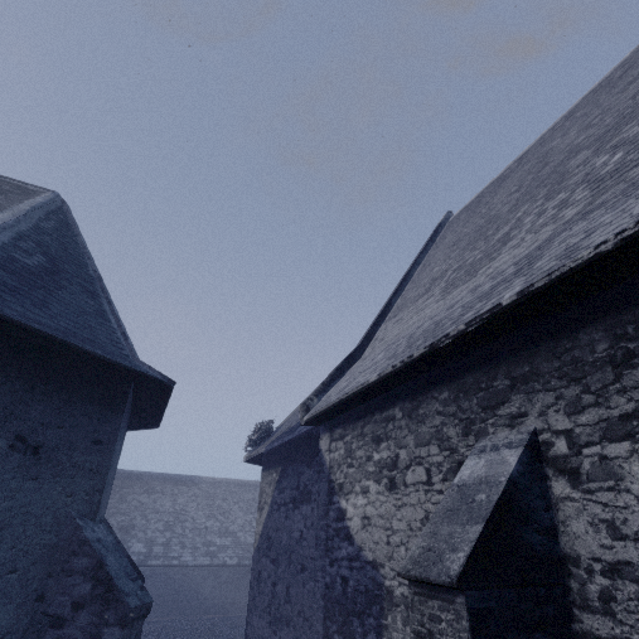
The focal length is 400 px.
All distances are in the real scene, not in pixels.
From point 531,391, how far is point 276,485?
916 cm

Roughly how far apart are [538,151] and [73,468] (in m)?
10.1

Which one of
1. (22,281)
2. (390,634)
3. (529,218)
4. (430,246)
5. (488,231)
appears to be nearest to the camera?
(390,634)

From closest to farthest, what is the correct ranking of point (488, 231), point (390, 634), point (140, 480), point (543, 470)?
point (543, 470), point (390, 634), point (488, 231), point (140, 480)

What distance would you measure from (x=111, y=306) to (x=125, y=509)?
2782 centimetres

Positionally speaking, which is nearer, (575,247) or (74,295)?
(575,247)

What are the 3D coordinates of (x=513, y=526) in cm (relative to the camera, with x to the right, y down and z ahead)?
(145, 154, 292)

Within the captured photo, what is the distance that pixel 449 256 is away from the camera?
27.5 feet

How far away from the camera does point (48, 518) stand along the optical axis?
552cm

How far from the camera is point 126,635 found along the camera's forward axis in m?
5.27

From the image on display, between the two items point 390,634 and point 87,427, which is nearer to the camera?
point 390,634

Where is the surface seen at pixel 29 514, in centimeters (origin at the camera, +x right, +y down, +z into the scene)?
(-377, 256, 533)

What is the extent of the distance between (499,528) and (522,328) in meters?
1.86

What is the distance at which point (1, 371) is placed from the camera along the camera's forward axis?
5.39m

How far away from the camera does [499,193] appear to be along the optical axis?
8.56 meters

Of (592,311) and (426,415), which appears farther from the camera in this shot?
(426,415)

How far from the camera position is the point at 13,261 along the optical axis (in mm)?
6400

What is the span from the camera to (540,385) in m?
3.51

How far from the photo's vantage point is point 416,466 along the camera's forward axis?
4.82 meters

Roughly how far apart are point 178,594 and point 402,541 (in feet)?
92.0

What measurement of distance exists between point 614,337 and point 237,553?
31.7 metres

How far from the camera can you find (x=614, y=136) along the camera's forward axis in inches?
202

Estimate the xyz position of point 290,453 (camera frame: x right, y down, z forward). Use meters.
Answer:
(-0.75, 3.61, 10.79)
